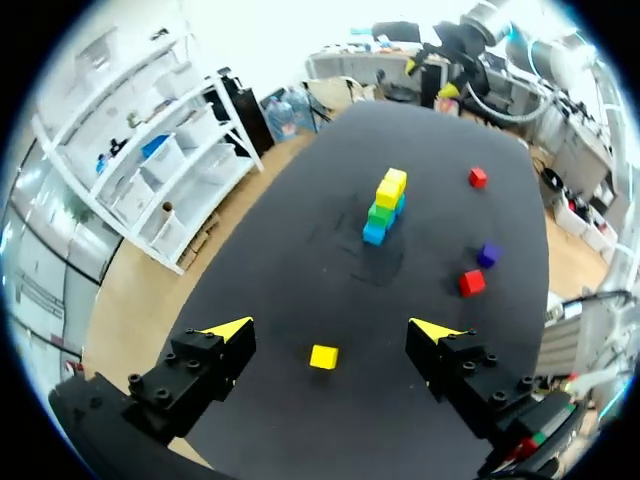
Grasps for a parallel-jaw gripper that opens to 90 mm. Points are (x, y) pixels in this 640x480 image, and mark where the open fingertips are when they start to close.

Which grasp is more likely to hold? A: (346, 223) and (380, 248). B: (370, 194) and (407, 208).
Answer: B

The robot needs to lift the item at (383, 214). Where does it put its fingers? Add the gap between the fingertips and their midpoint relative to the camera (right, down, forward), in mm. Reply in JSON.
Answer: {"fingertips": [[372, 189], [408, 211]], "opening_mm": 75, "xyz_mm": [99, -74, 333]}

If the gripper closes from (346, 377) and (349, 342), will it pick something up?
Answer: No

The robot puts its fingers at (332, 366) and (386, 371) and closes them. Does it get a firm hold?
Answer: No

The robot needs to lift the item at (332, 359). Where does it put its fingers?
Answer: [[308, 354], [344, 359]]

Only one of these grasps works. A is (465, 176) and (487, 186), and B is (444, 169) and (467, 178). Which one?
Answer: A

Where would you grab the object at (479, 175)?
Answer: [[466, 171], [487, 191]]

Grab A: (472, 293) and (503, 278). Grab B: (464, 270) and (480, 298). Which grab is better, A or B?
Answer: B

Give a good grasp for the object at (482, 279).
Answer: [[460, 271], [475, 302]]

